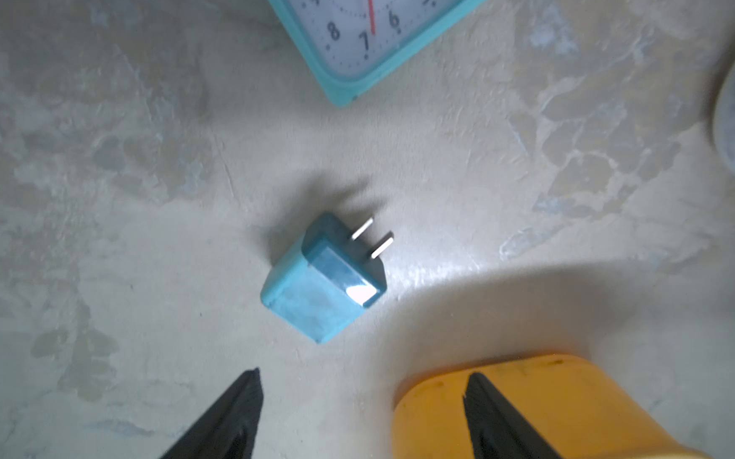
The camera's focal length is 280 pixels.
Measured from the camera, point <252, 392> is 8.7 centimeters away.
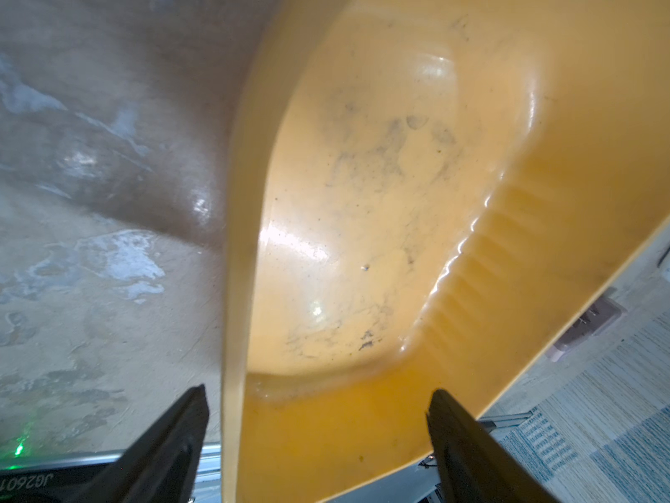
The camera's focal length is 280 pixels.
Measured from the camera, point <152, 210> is 10.3 centimeters away.
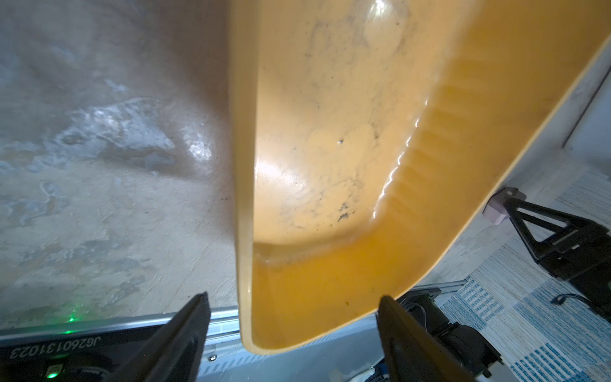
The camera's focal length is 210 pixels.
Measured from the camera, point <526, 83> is 11.3 centimeters away.
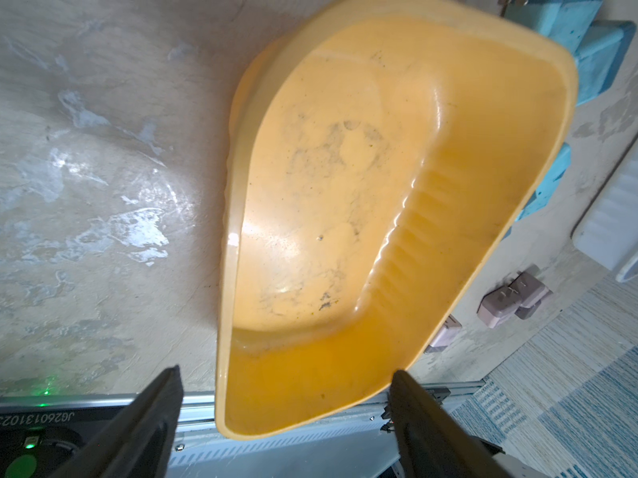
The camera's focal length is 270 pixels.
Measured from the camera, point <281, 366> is 22.7 centimeters away.
